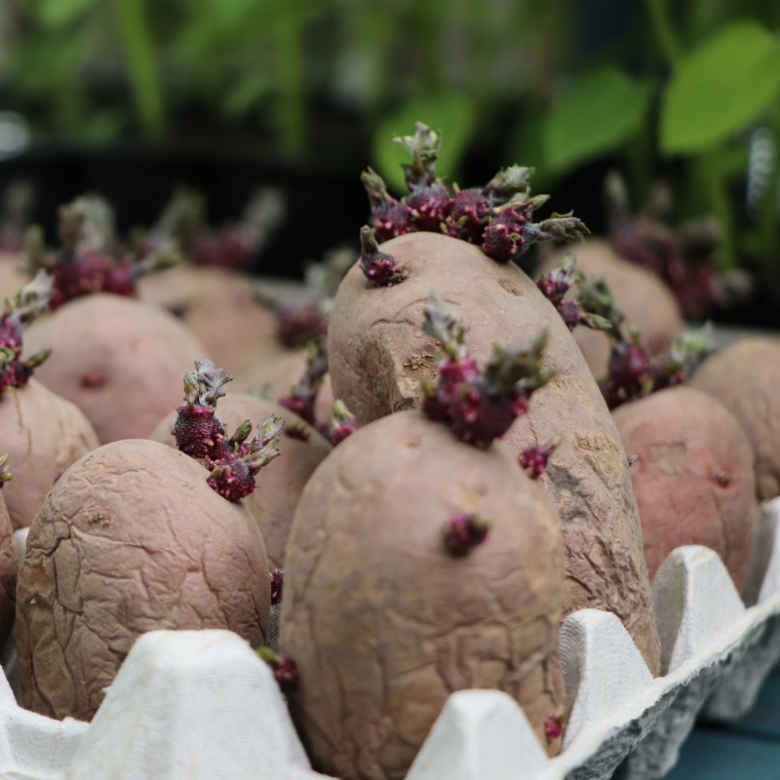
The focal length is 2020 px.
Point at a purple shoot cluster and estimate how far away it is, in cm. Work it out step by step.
Pixel: (464, 207)
Endpoints: (361, 179), (586, 233)
Apparent span = √((586 − 361)² + (233 − 179)²) = 231 px
Actual span ≈ 4.4 cm
Distance = focal length × actual span / apparent span = 2020 × 4.4 / 231 = 38.5 cm
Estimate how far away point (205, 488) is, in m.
0.362
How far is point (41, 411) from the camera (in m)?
0.410
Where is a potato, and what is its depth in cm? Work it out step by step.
Pixel: (560, 409)
Endpoints: (381, 247), (658, 661)
Apparent span = √((658 − 381)² + (661 − 247)²) = 498 px
Actual span ≈ 9.2 cm
Distance = focal length × actual span / apparent span = 2020 × 9.2 / 498 = 37.3 cm
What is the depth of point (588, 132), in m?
0.540
